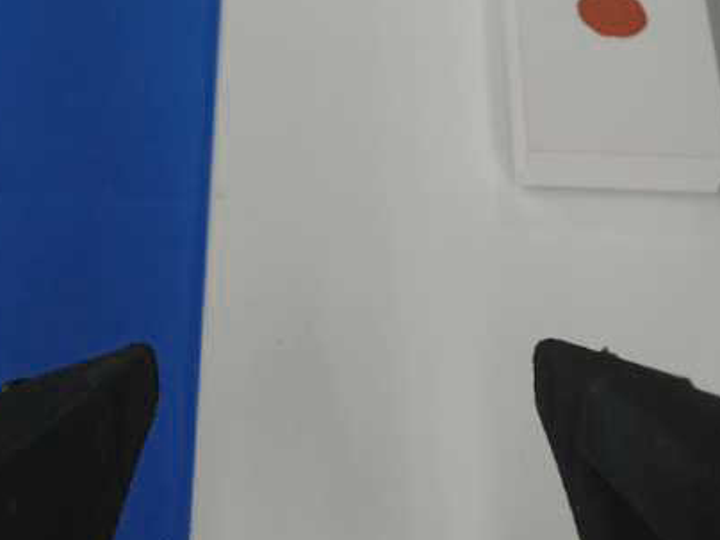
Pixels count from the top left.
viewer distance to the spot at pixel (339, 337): 290 millimeters
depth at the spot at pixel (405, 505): 266 millimeters
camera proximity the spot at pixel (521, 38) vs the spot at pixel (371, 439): the spot at pixel (371, 439)
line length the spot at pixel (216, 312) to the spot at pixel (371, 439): 53 millimeters
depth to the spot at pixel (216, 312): 294 millimeters
